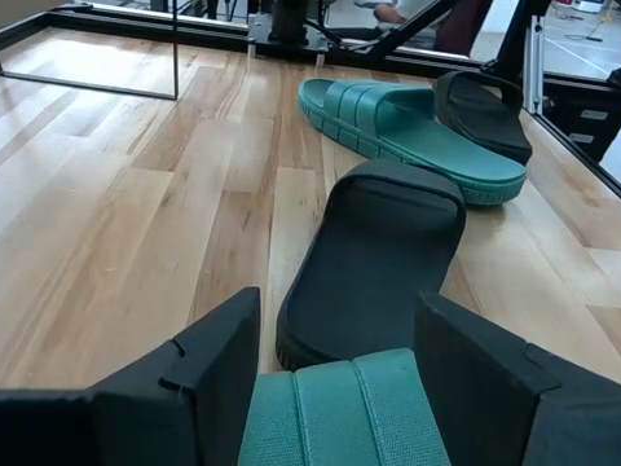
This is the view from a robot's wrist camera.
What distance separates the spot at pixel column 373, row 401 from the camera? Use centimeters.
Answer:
Roughly 15.1 centimeters from the viewpoint.
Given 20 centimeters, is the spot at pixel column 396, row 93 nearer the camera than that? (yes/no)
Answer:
no
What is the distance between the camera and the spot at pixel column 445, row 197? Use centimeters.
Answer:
Roughly 28.1 centimeters.
